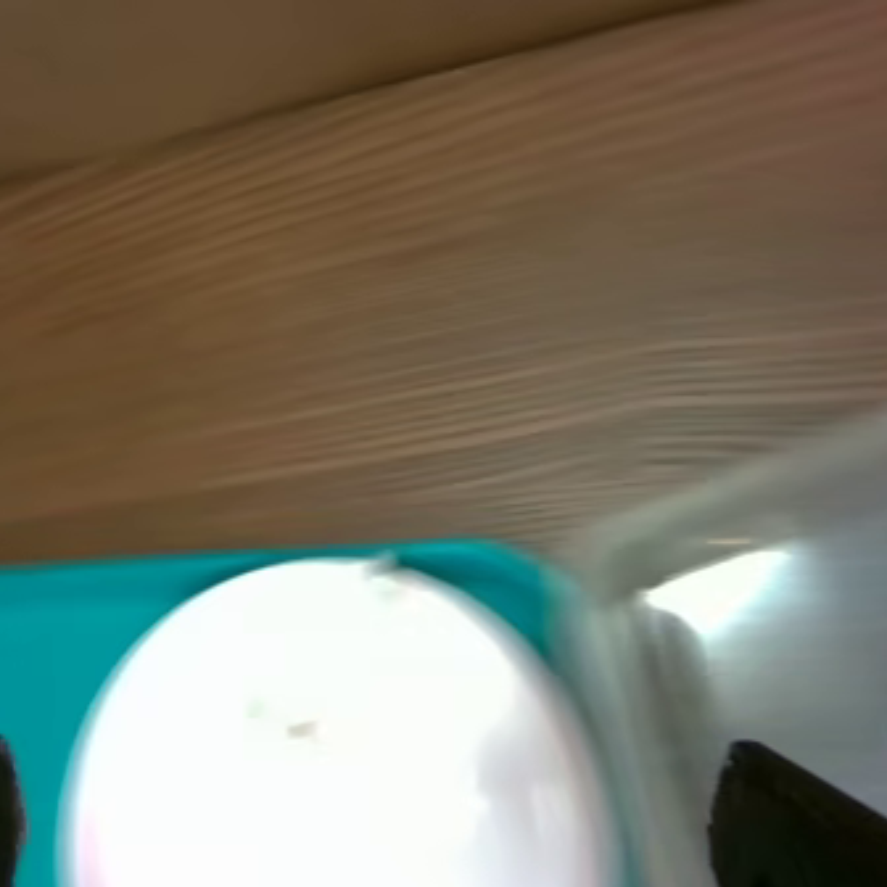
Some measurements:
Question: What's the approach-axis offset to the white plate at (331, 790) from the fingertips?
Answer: 14.9 cm

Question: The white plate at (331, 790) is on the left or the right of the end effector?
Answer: left

